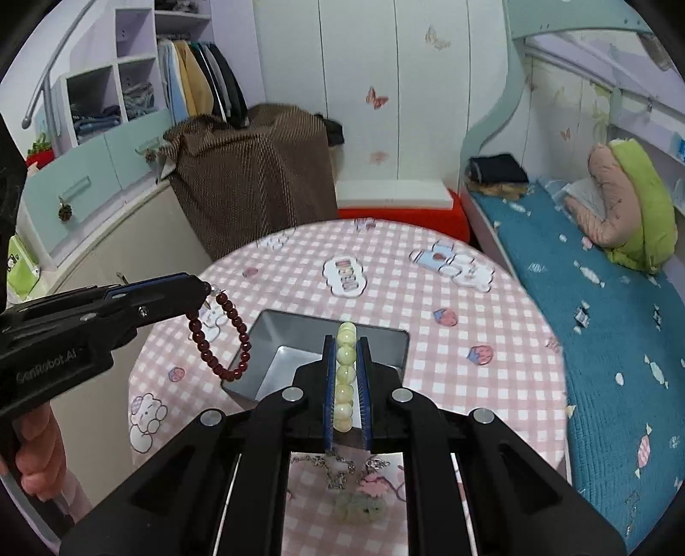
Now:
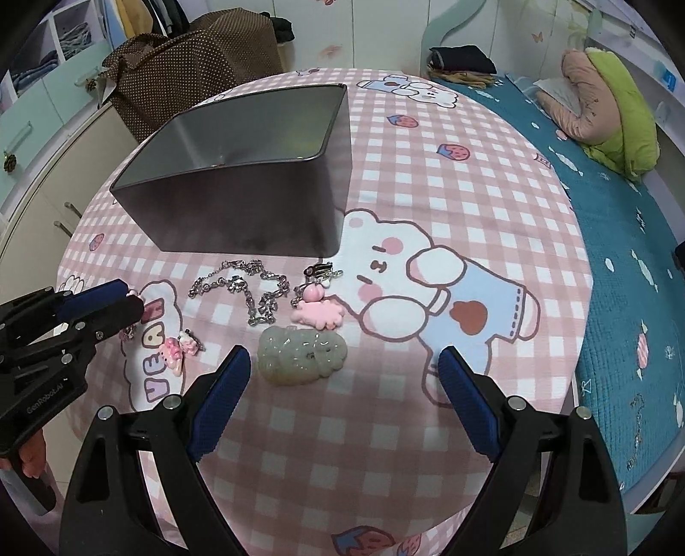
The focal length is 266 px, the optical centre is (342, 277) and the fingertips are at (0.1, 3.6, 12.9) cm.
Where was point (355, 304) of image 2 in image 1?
[395, 483]
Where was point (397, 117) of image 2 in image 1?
[441, 312]
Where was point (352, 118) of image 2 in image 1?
[405, 312]
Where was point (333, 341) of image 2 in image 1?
[380, 504]
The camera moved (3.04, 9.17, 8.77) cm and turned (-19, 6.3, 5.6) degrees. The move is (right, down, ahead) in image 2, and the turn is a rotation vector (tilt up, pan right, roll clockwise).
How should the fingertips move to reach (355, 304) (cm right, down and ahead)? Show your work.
In image 1: (395, 483)
Lens distortion: too large to triangulate
Depth ≈ 13.8 cm
Right of the camera = (x - centre x) × depth / focal length = (355 - 342) × 13.8 / 266 = 0.7 cm
Down from the camera = (y - centre y) × depth / focal length = (304 - 277) × 13.8 / 266 = 1.4 cm
Offset = (right, down, depth) - fingertips = (0.7, 1.4, 13.8) - (0.1, 3.6, 12.9) = (0.6, -2.2, 0.9) cm
Would closing now pinch that exact spot? no
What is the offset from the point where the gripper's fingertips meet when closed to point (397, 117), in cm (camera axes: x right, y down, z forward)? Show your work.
In image 1: (441, 312)
Lens distortion: too large to triangulate
Depth ≈ 23.4 cm
Right of the camera ≈ 5.6 cm
Down from the camera ≈ -16.5 cm
Offset = (right, down, depth) - fingertips = (5.6, -16.5, 23.4) - (0.1, 3.6, 12.9) = (5.5, -20.1, 10.5) cm
Would closing now pinch that exact spot? no
